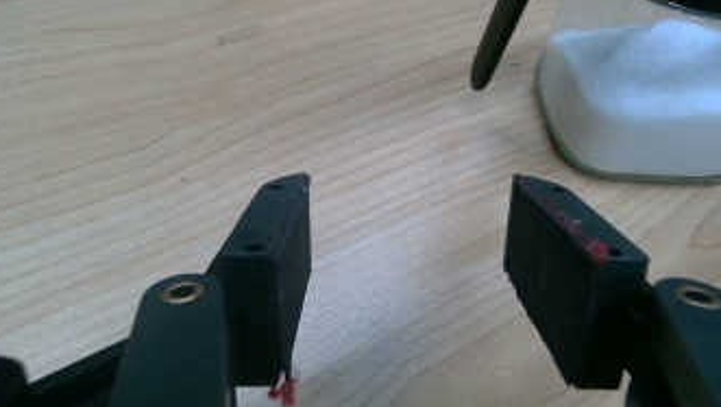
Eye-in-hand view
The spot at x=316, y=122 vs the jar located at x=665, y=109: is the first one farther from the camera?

yes

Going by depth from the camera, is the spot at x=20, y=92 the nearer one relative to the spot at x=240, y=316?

no

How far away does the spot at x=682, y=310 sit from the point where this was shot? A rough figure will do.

about 63 mm

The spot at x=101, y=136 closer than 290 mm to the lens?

yes

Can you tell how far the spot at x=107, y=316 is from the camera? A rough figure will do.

about 131 mm

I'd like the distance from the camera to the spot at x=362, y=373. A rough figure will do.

about 125 mm

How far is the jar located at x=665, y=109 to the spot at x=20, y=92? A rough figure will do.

about 238 mm

